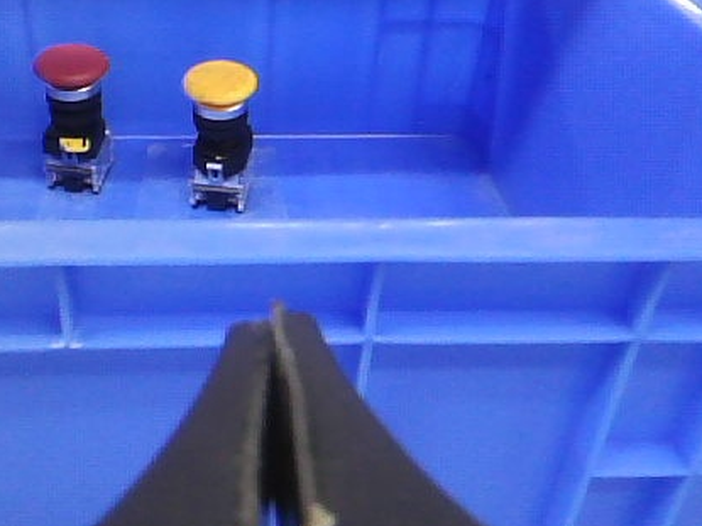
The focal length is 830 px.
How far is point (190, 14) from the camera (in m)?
0.46
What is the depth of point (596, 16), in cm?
35.5
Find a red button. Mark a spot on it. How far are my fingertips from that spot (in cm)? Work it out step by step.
Where the fingertips would meet: at (274, 380), depth: about 11.7 cm
Red button: at (71, 66), depth: about 42.2 cm
Forward = object depth - fingertip depth = 42.2 - 11.7 = 30.5 cm
Right of the fingertips: about -10.1 cm
Down from the fingertips: about -7.7 cm
Total distance = sqrt(forward^2 + right^2 + down^2) = sqrt(30.5^2 + (-10.1)^2 + (-7.7)^2) = 33.0 cm
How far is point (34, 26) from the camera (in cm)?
45.8
